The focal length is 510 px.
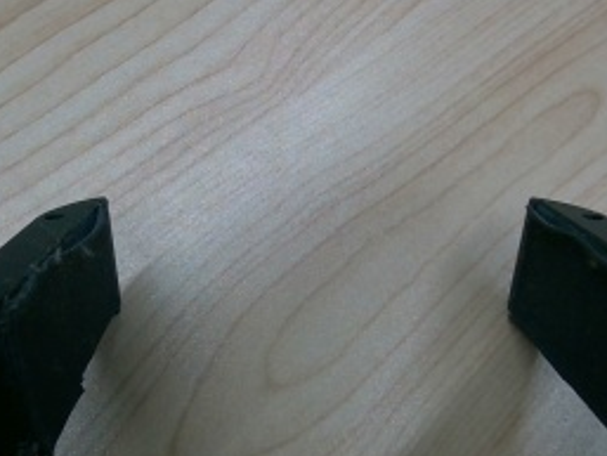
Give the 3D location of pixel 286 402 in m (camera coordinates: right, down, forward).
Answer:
(-0.003, 0.032, 0.093)

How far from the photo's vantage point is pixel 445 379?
9.6 centimetres

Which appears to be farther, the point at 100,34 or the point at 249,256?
the point at 100,34

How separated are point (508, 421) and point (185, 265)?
6.8 centimetres

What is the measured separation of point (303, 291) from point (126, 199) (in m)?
0.043

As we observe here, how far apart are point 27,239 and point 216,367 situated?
41 mm

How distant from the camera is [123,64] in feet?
0.412

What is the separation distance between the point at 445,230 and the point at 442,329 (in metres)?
0.022

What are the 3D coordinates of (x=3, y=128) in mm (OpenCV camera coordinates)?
(-70, -23, 116)

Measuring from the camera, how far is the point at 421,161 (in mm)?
117

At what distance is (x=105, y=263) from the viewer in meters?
0.084

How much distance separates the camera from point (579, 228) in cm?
7.9

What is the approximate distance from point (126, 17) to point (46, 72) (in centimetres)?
2.5

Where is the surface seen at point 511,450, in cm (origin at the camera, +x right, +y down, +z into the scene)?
(3.7, 3.9, 9.1)

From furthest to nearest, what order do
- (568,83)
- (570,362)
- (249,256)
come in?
(568,83) > (249,256) > (570,362)

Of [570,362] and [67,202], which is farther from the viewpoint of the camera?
[67,202]

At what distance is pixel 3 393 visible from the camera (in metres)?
0.061

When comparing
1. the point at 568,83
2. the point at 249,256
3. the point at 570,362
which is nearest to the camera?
the point at 570,362

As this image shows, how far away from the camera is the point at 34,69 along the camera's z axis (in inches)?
4.88

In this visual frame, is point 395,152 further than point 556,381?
Yes

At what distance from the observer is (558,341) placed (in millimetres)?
83

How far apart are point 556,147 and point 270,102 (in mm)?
67

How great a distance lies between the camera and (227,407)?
92 mm
